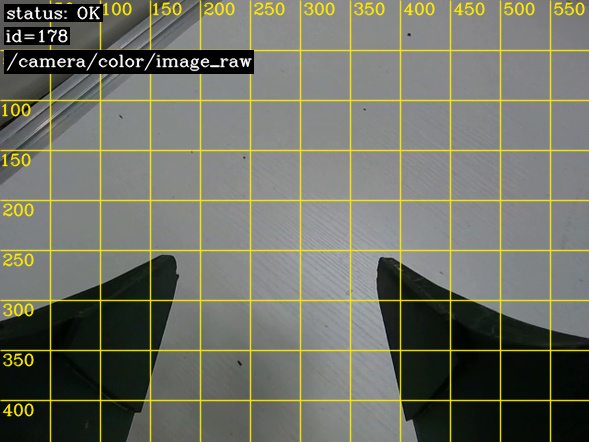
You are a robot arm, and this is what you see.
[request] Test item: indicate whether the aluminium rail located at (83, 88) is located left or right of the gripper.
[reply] Left, that's it.
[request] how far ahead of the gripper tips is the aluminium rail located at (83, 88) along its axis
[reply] Around 21.7 centimetres to go.
